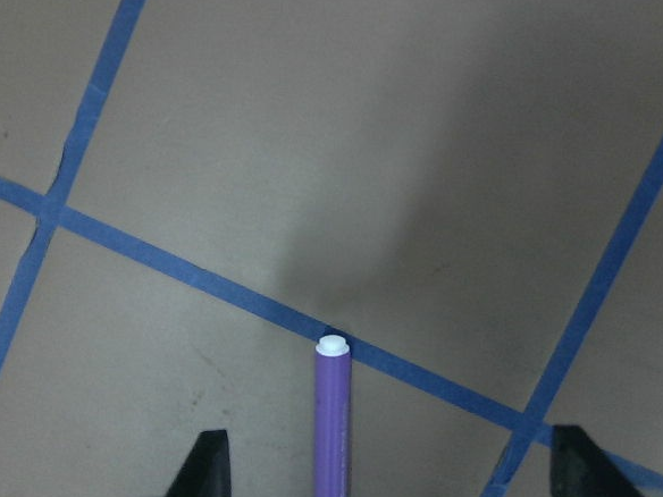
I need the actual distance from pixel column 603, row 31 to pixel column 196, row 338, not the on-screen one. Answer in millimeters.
231 mm
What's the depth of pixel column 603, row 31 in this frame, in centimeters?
22.4 cm
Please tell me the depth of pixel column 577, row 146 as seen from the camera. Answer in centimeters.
23.1 cm
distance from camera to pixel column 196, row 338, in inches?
10.2 in
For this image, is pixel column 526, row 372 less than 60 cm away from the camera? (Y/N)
Y
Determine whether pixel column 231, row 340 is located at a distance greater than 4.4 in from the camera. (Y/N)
Y
